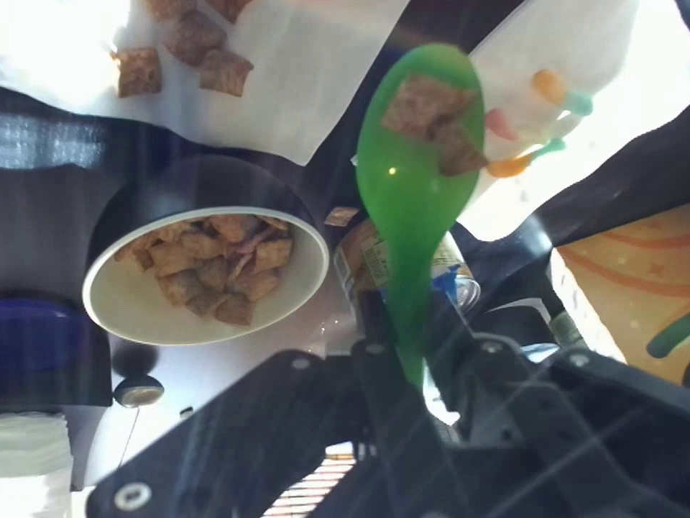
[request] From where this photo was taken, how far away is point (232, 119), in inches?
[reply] approx. 9.8 inches
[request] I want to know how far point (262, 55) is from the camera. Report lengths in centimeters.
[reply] approx. 22.7 centimeters
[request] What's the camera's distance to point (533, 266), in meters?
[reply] approx. 0.494 meters
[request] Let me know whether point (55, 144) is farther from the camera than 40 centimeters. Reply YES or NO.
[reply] NO
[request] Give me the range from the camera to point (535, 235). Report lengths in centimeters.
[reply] approx. 44.6 centimeters
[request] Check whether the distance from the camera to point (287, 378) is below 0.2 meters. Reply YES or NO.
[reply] YES
